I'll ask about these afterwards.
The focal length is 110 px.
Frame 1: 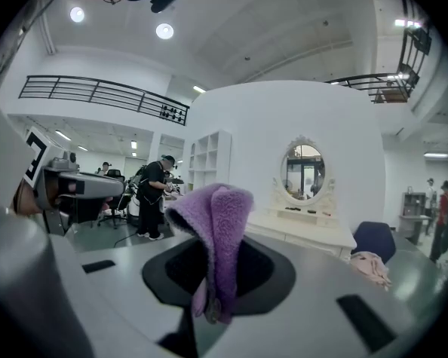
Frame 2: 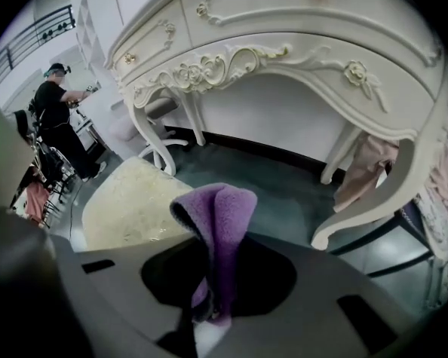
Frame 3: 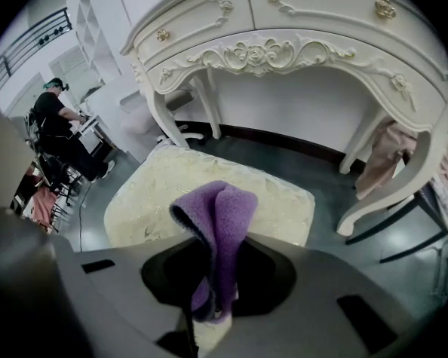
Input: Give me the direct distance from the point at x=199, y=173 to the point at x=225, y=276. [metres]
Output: 0.14 meters
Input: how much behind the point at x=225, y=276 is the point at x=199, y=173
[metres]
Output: 0.09 meters
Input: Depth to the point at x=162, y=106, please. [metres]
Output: 0.42 meters
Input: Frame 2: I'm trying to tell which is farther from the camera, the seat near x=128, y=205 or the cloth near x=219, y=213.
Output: the seat
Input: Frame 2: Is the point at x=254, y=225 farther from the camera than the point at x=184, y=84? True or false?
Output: true
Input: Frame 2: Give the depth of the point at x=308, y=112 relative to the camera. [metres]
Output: 0.43 meters
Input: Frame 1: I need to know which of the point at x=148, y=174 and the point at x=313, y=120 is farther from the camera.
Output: the point at x=148, y=174
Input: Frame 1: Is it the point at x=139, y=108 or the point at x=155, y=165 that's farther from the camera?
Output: the point at x=139, y=108
